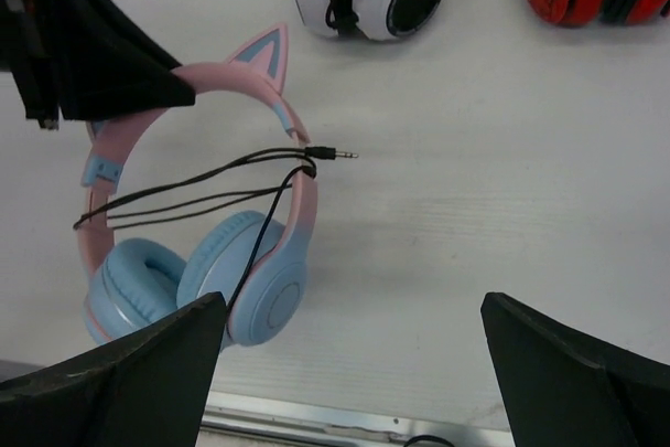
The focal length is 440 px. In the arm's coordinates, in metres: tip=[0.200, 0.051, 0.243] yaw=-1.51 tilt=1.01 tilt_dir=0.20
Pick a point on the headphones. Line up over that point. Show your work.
Headphones: pixel (382, 1)
Spot straight below the gripper: (414, 301)
Offset right in the picture ≈ -0.012 m
Offset up in the picture ≈ 0.247 m
Picture right, in the arm's axes = (cos(yaw), sin(yaw)) = (cos(-1.51), sin(-1.51)) = (0.061, -0.998)
Picture up, in the arm's axes = (-sin(yaw), cos(yaw)) = (0.998, 0.061)
Move = offset right · picture right + offset up · picture up = -0.012 · (0.061, -0.998) + 0.247 · (0.998, 0.061) = (0.246, 0.027) m
Target = tip + move = (0.200, 0.051) + (0.246, 0.027) = (0.446, 0.078) m
Distance to move = √(0.246² + 0.027²) = 0.247 m
Lined up already (within 0.02 m)? 0.247 ≥ 0.02, so no
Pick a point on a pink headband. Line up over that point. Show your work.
Pink headband: pixel (254, 73)
Spot straight below the gripper: (414, 301)
Offset right in the picture ≈ -0.090 m
Offset up in the picture ≈ 0.153 m
Picture right, in the arm's axes = (cos(yaw), sin(yaw)) = (cos(-1.51), sin(-1.51)) = (0.061, -0.998)
Picture up, in the arm's axes = (-sin(yaw), cos(yaw)) = (0.998, 0.061)
Move = offset right · picture right + offset up · picture up = -0.090 · (0.061, -0.998) + 0.153 · (0.998, 0.061) = (0.147, 0.099) m
Target = tip + move = (0.200, 0.051) + (0.147, 0.099) = (0.347, 0.150) m
Distance to move = √(0.147² + 0.099²) = 0.177 m
Lined up already (within 0.02 m)? 0.177 ≥ 0.02, so no
